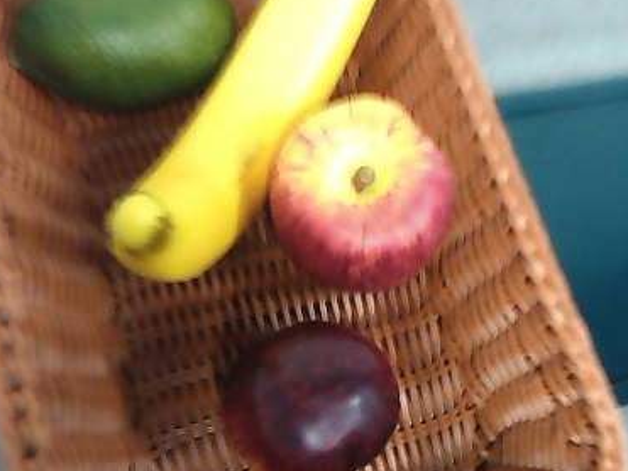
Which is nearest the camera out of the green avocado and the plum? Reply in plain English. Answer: Of the green avocado and the plum, the camera is closer to the plum.
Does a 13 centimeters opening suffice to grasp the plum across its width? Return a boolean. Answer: true
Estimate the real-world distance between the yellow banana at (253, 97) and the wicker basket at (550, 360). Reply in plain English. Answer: A straight line from the yellow banana to the wicker basket would be 15.0 centimeters long.
